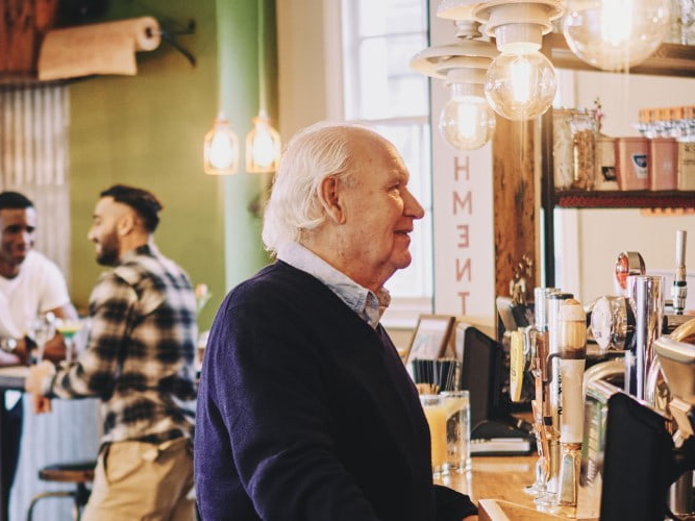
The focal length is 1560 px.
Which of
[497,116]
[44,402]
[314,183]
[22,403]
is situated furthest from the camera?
[22,403]

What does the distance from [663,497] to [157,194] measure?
5969 millimetres

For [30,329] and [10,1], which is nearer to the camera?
[30,329]

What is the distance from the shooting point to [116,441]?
404 centimetres

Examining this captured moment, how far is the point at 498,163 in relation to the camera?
3575 mm

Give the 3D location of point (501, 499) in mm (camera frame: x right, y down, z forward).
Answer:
(248, 386, 2535)

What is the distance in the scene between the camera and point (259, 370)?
180 cm

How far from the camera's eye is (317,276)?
75.2 inches

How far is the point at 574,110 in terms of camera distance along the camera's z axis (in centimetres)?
367

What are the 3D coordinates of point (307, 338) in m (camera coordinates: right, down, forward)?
(-0.05, 0.09, 1.83)

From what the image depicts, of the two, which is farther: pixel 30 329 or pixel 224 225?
pixel 224 225

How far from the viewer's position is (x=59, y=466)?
4.99 metres

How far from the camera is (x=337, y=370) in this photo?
1.84 metres

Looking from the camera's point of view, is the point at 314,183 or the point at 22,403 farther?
the point at 22,403

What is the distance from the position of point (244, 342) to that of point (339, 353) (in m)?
0.12

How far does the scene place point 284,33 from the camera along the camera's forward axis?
7594 millimetres

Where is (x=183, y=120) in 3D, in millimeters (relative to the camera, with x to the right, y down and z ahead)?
(-779, -667, 7371)

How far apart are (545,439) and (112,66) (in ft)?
16.9

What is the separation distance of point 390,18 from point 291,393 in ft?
19.3

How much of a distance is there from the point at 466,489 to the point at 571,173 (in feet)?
4.02

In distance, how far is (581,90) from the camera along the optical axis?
267 inches

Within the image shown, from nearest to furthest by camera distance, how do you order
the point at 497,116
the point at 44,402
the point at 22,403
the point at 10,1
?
the point at 497,116
the point at 44,402
the point at 22,403
the point at 10,1

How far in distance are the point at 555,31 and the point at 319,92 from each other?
408 centimetres
